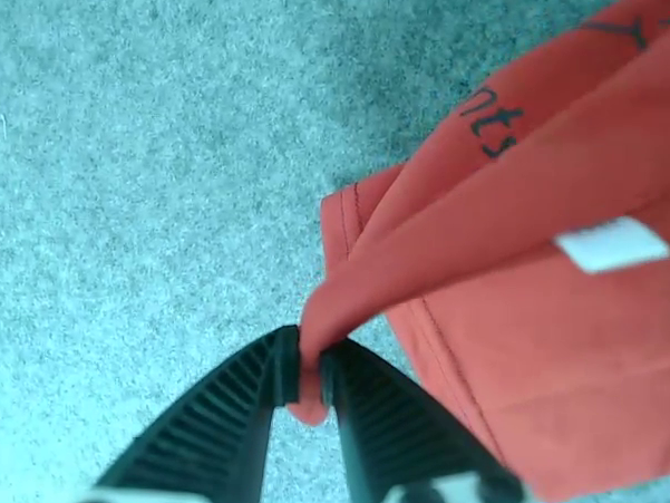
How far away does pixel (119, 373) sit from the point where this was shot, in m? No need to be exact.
~0.29 m

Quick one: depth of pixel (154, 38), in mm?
~237 mm

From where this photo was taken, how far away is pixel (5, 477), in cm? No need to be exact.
~34 cm

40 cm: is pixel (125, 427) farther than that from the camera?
No

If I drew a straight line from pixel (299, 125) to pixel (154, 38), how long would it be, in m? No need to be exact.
~0.08 m

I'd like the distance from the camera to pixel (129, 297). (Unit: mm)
~275 mm

